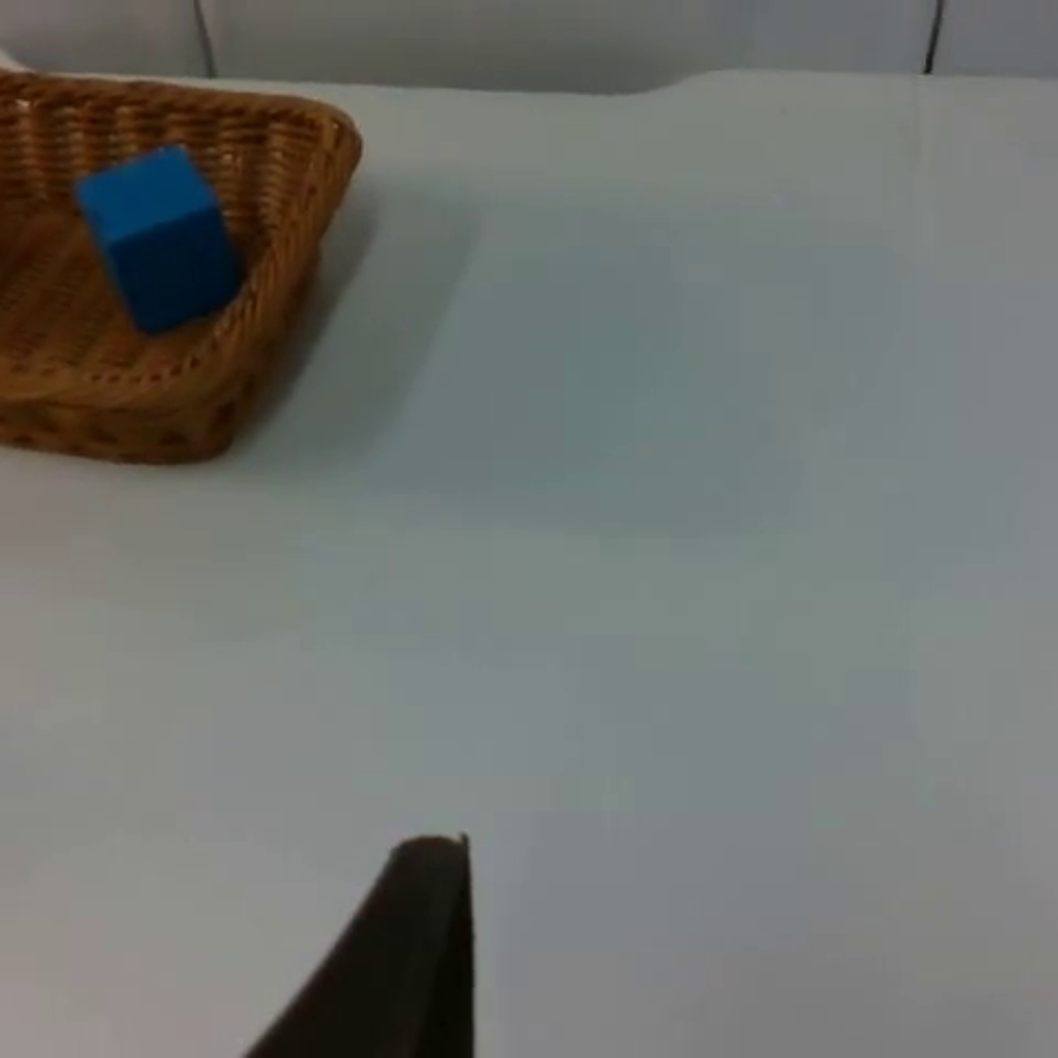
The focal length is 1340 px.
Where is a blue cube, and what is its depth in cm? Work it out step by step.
Position in the image: (148, 208)
Endpoints: (107, 263), (220, 213)
Apparent span = √((220 - 107)² + (263 - 213)²) = 124 px
Actual span ≈ 5.1 cm
Depth = focal length · actual span / apparent span = 1340 · 5.1 / 124 = 55.1 cm
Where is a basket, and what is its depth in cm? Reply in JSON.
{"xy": [135, 406], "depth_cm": 49.8}
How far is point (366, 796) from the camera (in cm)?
44.8
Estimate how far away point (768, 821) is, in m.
0.43
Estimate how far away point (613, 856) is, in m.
0.43
